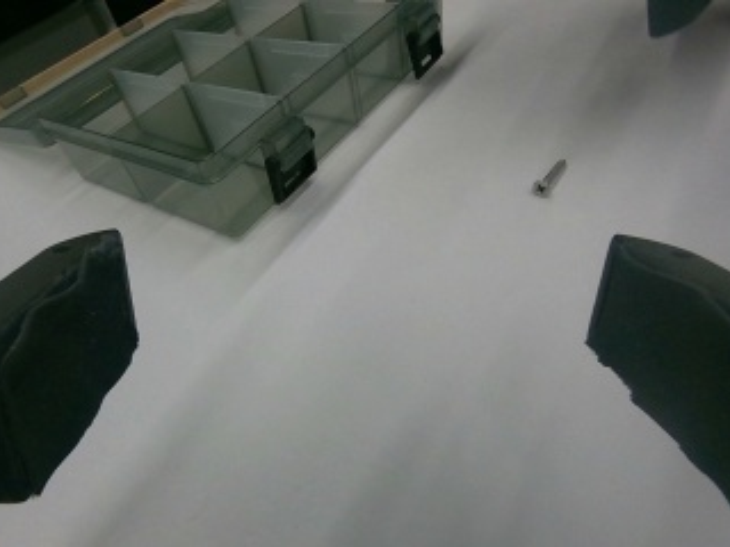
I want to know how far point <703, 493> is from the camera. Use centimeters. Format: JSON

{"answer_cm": 12.4}

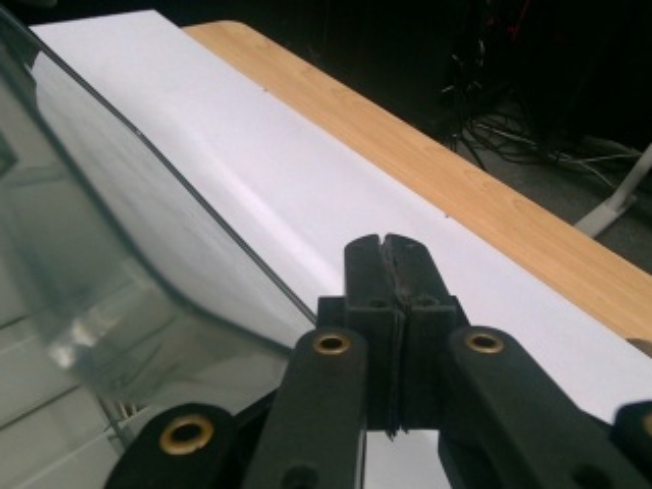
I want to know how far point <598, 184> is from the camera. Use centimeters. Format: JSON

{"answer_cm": 156.3}

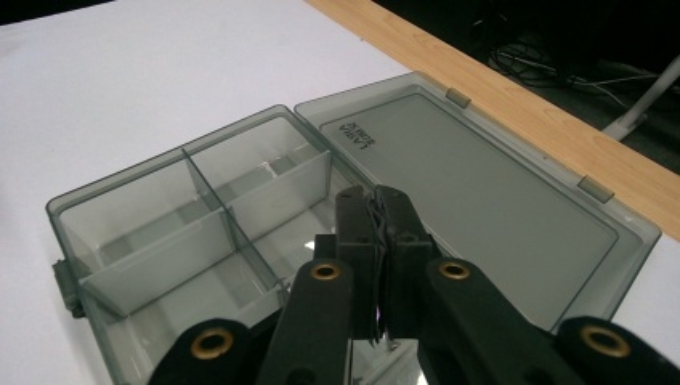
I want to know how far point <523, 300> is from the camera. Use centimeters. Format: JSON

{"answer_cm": 18.5}

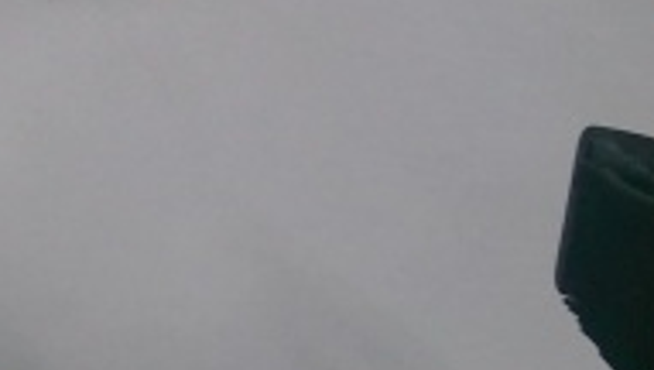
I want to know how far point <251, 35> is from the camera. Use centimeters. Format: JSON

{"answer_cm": 22.3}

